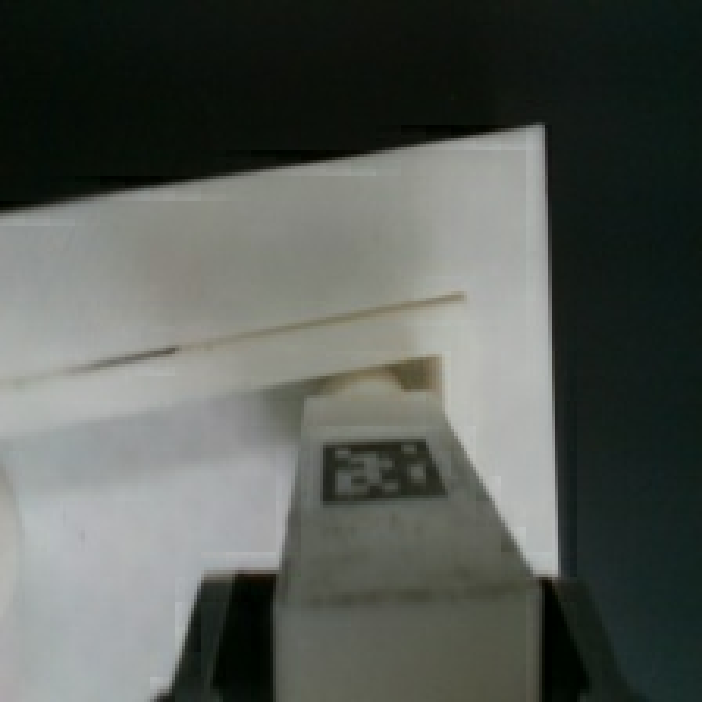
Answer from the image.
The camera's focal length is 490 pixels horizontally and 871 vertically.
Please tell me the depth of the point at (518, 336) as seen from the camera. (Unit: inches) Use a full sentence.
The picture puts the point at (518, 336) at a depth of 4.6 inches.
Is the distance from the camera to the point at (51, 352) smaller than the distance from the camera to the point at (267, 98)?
Yes
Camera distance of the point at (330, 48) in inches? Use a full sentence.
Along the camera's viewing axis, the point at (330, 48) is 5.4 inches out.
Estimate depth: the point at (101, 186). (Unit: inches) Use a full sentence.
The point at (101, 186) is at a depth of 5.4 inches.
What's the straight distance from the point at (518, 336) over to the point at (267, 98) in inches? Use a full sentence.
A string stretched from the point at (518, 336) to the point at (267, 98) would measure 3.0 inches.
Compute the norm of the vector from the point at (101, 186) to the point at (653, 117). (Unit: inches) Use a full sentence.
The point at (653, 117) lies at a distance from the point at (101, 186) of about 6.2 inches.
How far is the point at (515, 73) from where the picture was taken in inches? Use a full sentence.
The distance from the camera to the point at (515, 73) is 5.5 inches.
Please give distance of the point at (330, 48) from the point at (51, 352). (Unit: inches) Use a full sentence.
The vector from the point at (330, 48) to the point at (51, 352) has a length of 3.2 inches.
